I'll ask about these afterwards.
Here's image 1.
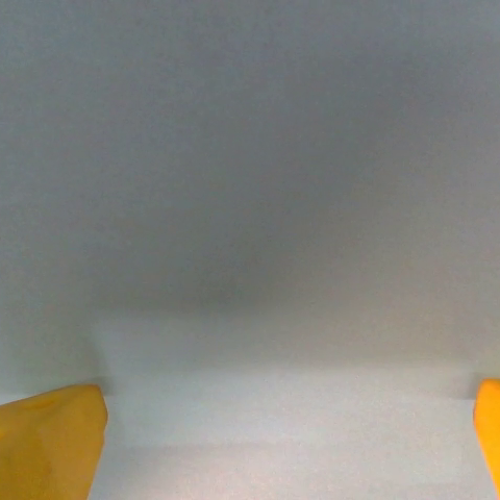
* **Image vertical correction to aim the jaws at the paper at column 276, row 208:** up
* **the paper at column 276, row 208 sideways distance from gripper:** 2 millimeters to the left
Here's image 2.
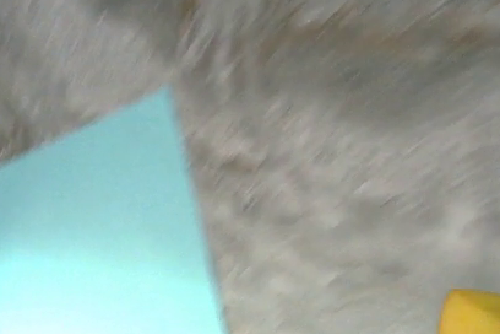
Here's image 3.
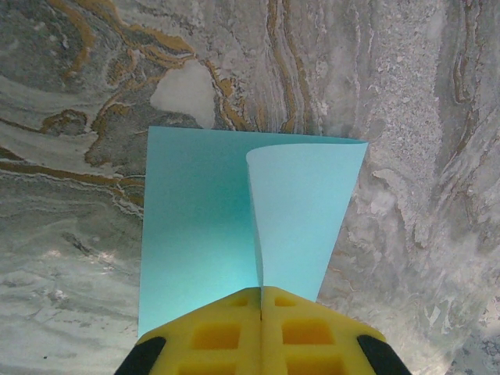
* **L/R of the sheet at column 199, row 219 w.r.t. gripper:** left
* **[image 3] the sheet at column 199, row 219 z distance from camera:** 109 millimeters
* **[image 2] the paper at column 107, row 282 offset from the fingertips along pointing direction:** 134 millimeters
